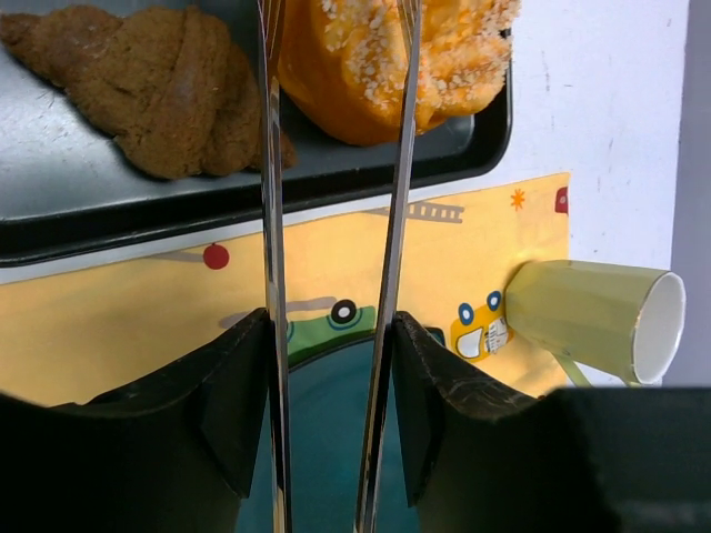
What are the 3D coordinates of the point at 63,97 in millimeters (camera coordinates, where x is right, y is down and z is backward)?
(-122, -75, -186)

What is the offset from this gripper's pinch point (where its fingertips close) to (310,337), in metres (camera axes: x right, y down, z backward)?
(-0.017, 0.024, -0.122)

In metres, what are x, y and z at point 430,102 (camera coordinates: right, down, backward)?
(0.038, -0.077, -0.198)

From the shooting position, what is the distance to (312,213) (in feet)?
0.858

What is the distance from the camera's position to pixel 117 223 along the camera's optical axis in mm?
202

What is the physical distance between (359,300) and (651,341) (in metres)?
0.222

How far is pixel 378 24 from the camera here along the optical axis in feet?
0.589

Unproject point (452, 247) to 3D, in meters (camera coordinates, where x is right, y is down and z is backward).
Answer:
(0.080, -0.018, -0.332)

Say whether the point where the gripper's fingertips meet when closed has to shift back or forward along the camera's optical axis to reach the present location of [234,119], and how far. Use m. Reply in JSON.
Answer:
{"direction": "forward", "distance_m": 0.039}

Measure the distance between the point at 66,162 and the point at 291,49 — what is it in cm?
11.7

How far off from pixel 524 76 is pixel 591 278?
0.559 feet

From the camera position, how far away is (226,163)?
0.198m

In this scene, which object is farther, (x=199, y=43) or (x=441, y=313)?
(x=441, y=313)

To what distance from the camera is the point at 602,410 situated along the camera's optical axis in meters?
0.033

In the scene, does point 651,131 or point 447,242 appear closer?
point 447,242

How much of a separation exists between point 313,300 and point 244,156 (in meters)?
0.102

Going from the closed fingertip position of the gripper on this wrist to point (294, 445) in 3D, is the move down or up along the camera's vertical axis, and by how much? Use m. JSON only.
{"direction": "down", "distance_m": 0.087}

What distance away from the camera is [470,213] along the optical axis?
33.8 cm

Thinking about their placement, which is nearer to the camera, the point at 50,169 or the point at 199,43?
the point at 199,43

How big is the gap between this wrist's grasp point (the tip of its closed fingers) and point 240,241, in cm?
10.9

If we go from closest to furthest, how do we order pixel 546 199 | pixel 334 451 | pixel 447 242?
pixel 334 451 → pixel 447 242 → pixel 546 199

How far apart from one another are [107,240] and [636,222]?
1.760ft

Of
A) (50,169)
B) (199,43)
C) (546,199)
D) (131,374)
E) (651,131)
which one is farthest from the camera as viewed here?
(651,131)

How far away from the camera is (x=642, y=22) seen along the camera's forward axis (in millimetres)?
440

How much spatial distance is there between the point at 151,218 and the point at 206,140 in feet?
0.174

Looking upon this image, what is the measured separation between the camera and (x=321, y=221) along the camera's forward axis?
265mm

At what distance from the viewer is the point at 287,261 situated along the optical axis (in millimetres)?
256
